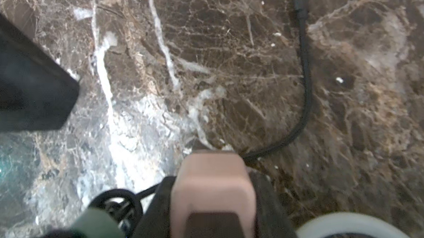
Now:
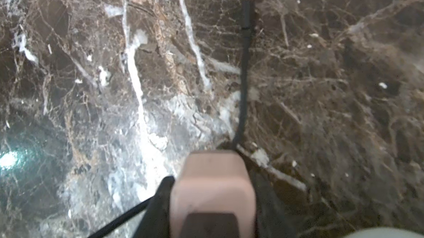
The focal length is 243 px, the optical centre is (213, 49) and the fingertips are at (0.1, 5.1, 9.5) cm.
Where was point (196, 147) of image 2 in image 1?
[166, 146]
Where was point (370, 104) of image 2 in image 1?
[328, 98]
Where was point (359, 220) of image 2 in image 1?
[319, 207]
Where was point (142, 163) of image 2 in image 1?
[112, 164]
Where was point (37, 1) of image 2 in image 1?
[2, 5]
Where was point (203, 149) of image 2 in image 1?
[173, 148]
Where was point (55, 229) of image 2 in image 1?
out of view
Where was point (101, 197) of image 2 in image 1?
[70, 201]
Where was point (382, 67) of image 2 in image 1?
[339, 63]
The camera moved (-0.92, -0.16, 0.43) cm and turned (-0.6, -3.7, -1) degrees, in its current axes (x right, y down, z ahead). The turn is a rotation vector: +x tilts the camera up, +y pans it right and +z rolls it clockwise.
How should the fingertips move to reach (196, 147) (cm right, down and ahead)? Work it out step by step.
Same point in image 1: (166, 146)
Lens distortion: small
With the camera's turn undone = (166, 146) rotated by (0.6, 3.7, 1) degrees = (181, 141)
Disparity in x = 181 − 196 = -15 px
Pixels from centre = 181 − 213 = -32 px
Depth = (focal length × move right − pixels from centre × move ahead) ÷ disparity = (243 × (-0.92) − (-32) × 0.43) ÷ (-15) = (-223.56 − (-13.76)) ÷ (-15) = -209.8 ÷ (-15) = 14.0 cm
Right of the camera ≈ -1.0 cm
Down from the camera ≈ 5.3 cm
From the fingertips = (right, down, depth) − fingertips = (-1.0, 5.3, 14.0) − (0.1, 5.1, 9.5) = (-1.1, 0.2, 4.5) cm
If I closed now, would that point be between the fingertips? no
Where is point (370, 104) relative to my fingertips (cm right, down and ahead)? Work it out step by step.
Same point in image 1: (328, 98)
Lens distortion: small
With the camera's turn undone = (328, 98) rotated by (0.6, 3.7, 1) degrees = (347, 99)
Disparity in x = 347 − 370 = -23 px
Pixels from centre = 347 − 213 = 134 px
Depth = (focal length × move right − pixels from centre × move ahead) ÷ disparity = (243 × (-0.92) − 134 × 0.43) ÷ (-23) = (-223.56 − 57.62) ÷ (-23) = -281.18 ÷ (-23) = 12.2 cm
Right of the camera ≈ 7.8 cm
Down from the camera ≈ 2.6 cm
From the fingertips = (right, down, depth) − fingertips = (7.8, 2.6, 12.2) − (0.1, 5.1, 9.5) = (7.7, -2.5, 2.7) cm
If I closed now, would that point be between the fingertips? no
